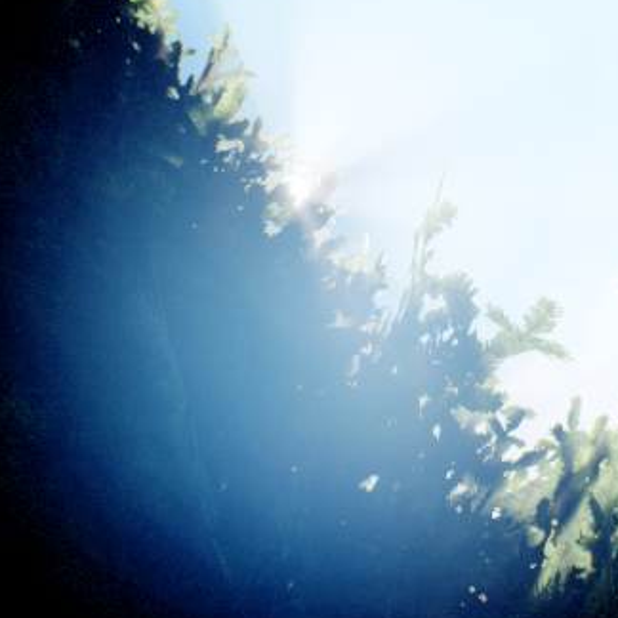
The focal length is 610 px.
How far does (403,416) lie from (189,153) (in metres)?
1.57

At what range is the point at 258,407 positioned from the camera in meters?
3.28

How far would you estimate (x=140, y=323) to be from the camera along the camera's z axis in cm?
176

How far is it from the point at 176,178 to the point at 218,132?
111 cm

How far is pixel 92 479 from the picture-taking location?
6.32 feet

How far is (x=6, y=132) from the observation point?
2973 millimetres

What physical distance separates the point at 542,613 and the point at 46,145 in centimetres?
404

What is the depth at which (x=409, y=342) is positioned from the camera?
7.26 ft

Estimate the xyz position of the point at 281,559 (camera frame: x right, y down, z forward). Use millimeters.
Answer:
(-72, 855, 2265)

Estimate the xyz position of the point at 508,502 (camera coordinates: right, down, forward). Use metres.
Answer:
(1.06, 1.01, 3.18)

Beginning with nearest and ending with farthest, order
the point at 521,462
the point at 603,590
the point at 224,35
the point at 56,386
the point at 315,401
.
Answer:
the point at 603,590, the point at 521,462, the point at 315,401, the point at 56,386, the point at 224,35

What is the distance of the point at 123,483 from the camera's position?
6.38ft

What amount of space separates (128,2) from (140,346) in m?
3.45

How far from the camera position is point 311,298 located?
3.31 m

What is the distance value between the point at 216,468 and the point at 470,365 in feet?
5.97

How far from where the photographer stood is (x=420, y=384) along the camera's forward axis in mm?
2186

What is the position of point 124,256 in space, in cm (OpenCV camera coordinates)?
(-85, -27, 315)

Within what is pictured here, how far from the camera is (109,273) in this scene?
3.20m

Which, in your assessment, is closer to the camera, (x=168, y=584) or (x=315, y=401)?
(x=168, y=584)

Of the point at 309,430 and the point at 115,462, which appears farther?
the point at 309,430

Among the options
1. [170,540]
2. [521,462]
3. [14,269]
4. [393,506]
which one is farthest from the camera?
[521,462]

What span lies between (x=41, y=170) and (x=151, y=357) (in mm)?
1218

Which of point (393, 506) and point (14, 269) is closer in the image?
point (393, 506)
